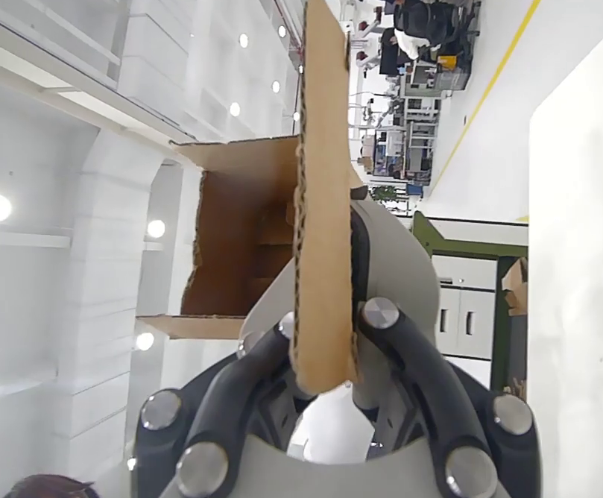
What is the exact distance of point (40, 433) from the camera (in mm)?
3756

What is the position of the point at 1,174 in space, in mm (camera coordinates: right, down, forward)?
(-2805, -696, 3547)

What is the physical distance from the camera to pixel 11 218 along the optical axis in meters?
3.648

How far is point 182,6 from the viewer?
445.1cm

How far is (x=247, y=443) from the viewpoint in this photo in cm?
6.8

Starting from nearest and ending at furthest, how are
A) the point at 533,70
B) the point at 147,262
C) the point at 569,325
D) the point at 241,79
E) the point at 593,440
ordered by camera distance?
the point at 593,440
the point at 569,325
the point at 533,70
the point at 147,262
the point at 241,79

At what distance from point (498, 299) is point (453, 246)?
0.389 m

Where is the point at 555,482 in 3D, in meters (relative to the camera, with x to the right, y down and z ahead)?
(0.317, 0.299, 0.403)

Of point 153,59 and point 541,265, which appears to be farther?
point 153,59

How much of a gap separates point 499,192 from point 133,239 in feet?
13.348

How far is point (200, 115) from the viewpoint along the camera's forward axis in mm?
5010

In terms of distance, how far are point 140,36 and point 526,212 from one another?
14.445 feet

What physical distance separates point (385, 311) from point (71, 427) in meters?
4.683

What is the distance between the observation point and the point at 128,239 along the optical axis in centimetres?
445.5

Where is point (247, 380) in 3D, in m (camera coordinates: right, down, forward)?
(-0.011, 0.028, 0.080)

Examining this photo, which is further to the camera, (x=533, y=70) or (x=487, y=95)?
(x=487, y=95)

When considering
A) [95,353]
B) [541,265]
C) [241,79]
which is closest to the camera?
[541,265]

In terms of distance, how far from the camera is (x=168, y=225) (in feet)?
16.162

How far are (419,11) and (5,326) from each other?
178.95 inches

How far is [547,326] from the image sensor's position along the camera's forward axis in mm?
440

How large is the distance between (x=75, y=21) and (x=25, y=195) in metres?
1.872

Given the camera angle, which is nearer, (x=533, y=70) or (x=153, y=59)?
(x=533, y=70)

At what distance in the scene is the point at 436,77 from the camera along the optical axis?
9.400ft
